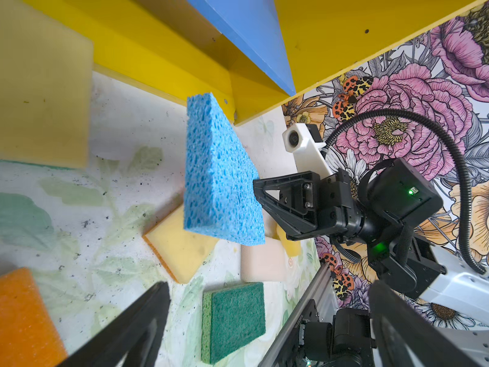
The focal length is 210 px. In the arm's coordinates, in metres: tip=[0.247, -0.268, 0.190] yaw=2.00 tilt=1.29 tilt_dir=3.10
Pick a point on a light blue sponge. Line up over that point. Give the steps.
Light blue sponge: at (221, 205)
Where the gripper would land: (89, 307)
Error right in the image ≈ -0.018 m, ignoring height (the point only appears right of the landing spot because of the viewpoint)
Error up in the image ≈ 0.039 m
Image right, in the arm's axes = (cos(yaw), sin(yaw)) = (cos(2.00), sin(2.00)) = (-0.416, 0.909)
Image up, in the arm's axes = (-sin(yaw), cos(yaw)) = (-0.909, -0.416)
Move = error right × image right + error up × image up = -0.018 × (-0.416, 0.909) + 0.039 × (-0.909, -0.416) = (-0.028, -0.033) m
Goal = tip + move = (0.247, -0.268) + (-0.028, -0.033) = (0.219, -0.301) m
Length of the move = √((-0.028)² + (-0.033)²) = 0.043 m
Lined up before the move (within 0.02 m)? 0.043 ≥ 0.02, so no
